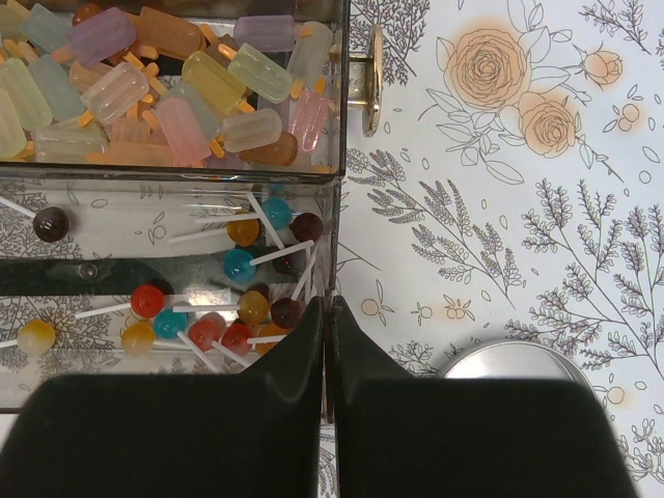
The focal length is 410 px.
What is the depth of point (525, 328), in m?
0.200
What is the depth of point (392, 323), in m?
0.197
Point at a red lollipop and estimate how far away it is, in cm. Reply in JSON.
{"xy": [146, 298], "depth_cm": 17.8}
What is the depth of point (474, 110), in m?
0.193
